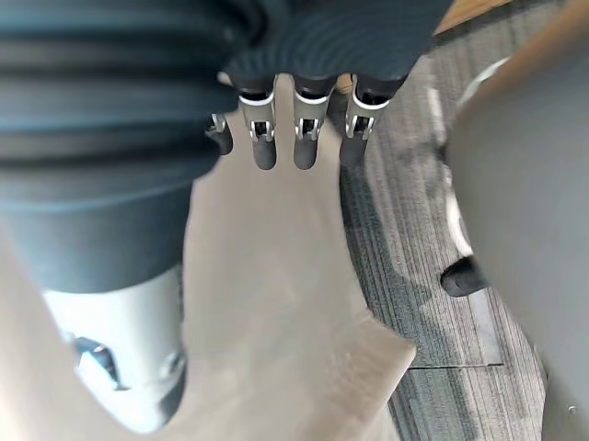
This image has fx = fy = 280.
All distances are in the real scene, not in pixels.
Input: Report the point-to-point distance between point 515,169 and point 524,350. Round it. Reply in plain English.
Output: Measured in 3D, the distance from point 515,169 to point 524,350 is 27 inches.
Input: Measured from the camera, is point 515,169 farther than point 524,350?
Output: No
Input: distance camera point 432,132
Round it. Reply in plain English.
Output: Seen from the camera, point 432,132 lies at a depth of 22 inches.
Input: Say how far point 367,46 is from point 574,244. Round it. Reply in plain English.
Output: From point 367,46 to point 574,244 it is 3 inches.
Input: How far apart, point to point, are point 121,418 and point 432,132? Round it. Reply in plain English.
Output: As the crow flies, point 121,418 to point 432,132 is 25 inches.
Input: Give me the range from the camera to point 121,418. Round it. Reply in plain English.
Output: The camera is separated from point 121,418 by 3 inches.
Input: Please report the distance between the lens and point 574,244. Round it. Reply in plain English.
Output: The distance between the lens and point 574,244 is 3 inches.
